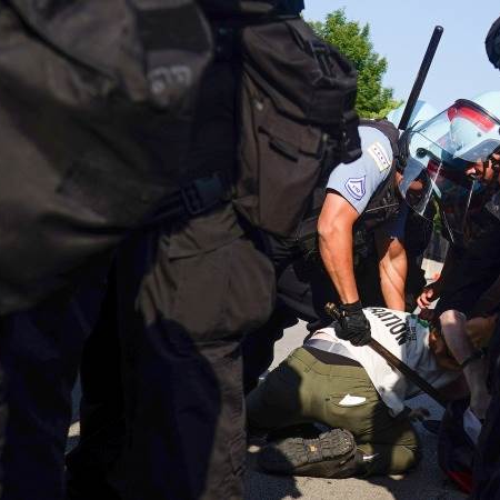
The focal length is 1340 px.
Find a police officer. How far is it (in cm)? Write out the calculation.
Pixel: (343, 246)
Opposite edges: (248, 390), (426, 103)
Span in the image = √((426 - 248)² + (390 - 103)²) = 338 px
Physical span ≈ 87.4 cm
Distance = focal length × physical span / span in the image = 1340 × 87.4 / 338 = 346.5 cm
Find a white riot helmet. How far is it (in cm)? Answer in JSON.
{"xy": [458, 152], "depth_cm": 343.8}
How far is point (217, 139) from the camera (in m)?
2.395
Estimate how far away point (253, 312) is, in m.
2.448
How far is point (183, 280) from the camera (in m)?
2.393
